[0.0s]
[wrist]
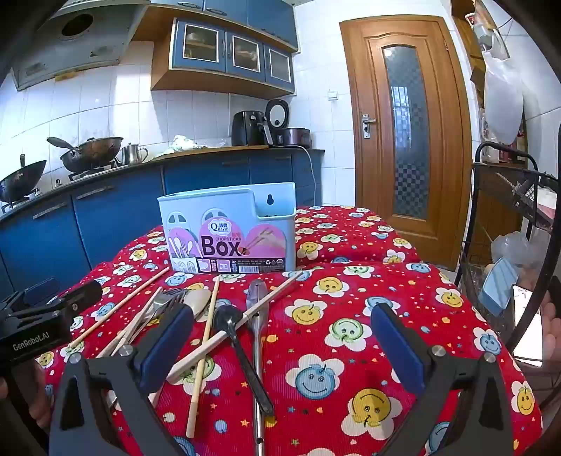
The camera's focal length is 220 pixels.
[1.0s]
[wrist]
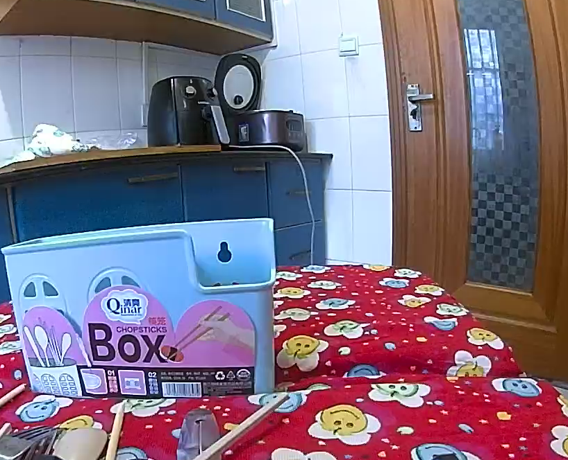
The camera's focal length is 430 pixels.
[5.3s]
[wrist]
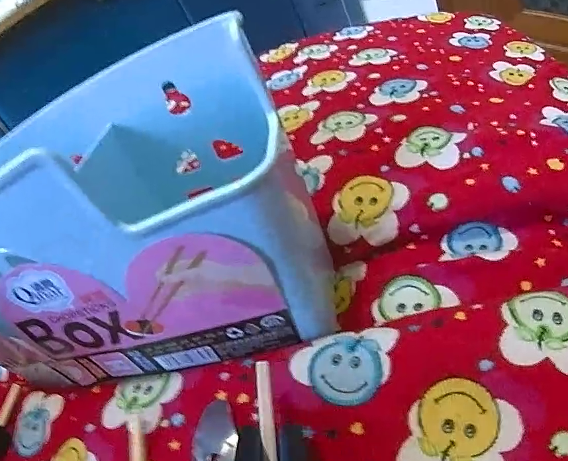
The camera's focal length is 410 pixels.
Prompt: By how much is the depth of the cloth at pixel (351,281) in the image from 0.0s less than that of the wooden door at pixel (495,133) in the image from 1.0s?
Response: 111.6 centimetres

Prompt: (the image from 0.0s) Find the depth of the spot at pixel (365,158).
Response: 137.0 centimetres

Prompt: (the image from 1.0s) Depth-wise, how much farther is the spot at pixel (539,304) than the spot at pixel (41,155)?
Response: 47.4 centimetres

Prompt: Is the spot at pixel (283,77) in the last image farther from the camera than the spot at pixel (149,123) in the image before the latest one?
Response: no

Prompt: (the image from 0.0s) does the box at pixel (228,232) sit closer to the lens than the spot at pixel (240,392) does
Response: no

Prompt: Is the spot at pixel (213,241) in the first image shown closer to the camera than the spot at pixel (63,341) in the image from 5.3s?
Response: no

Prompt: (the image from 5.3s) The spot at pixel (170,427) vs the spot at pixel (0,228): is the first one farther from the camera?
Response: yes

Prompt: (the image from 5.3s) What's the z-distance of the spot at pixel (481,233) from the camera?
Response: 17.2 centimetres

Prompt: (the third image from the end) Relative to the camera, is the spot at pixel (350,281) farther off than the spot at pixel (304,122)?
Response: no

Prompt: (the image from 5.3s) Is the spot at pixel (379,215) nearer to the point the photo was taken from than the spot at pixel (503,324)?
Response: no

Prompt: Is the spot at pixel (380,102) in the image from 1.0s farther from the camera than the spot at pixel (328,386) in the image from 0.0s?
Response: yes

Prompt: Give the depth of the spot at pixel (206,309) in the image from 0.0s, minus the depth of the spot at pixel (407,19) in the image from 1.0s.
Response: -123.7 centimetres

